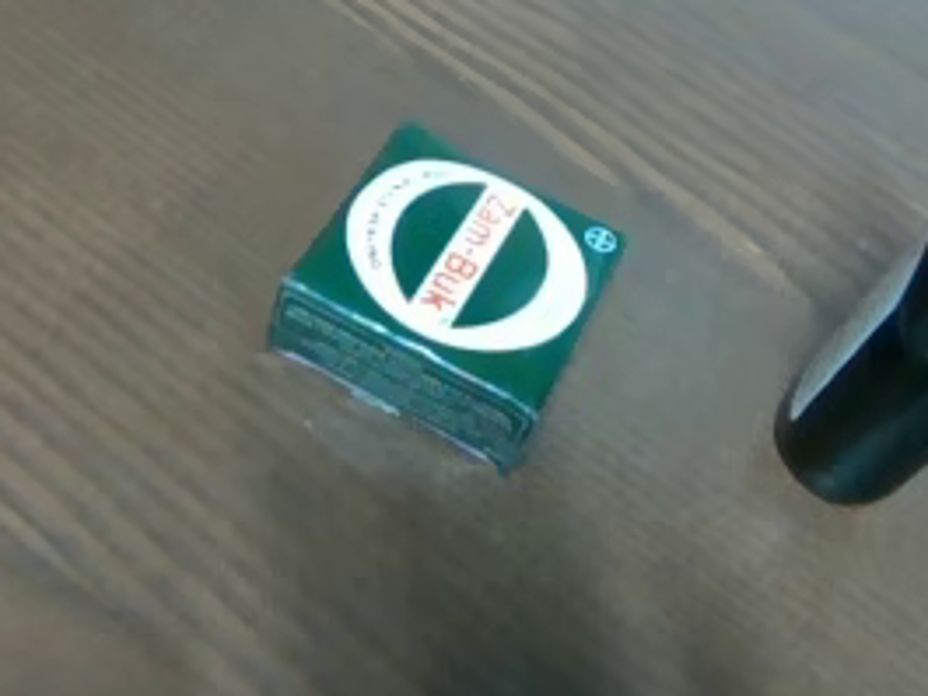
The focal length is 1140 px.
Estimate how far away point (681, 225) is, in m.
0.32
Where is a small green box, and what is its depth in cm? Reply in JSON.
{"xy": [446, 285], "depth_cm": 25.0}
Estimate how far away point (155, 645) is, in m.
0.21
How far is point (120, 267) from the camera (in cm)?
26.3
